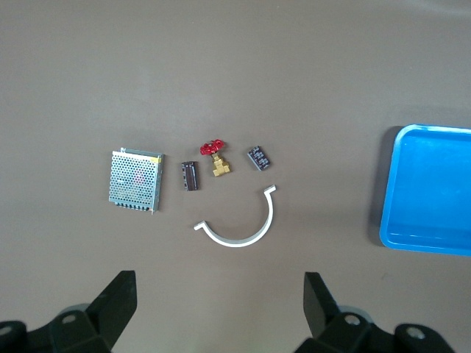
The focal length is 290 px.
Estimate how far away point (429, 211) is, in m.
0.618
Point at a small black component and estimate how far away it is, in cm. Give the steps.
Position in the image: (188, 167)
Edge pixels: (189, 161), (191, 190)
Size in the image = √((191 - 189)² + (190 - 161)²) = 29 px
Real size ≈ 6.3 cm
Distance = focal length · real size / size in the image = 290 · 6.3 / 29 = 63.0 cm
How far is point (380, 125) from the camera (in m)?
0.599
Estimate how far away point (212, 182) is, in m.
0.634
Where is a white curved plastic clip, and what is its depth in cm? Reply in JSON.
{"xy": [232, 243], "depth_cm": 63.7}
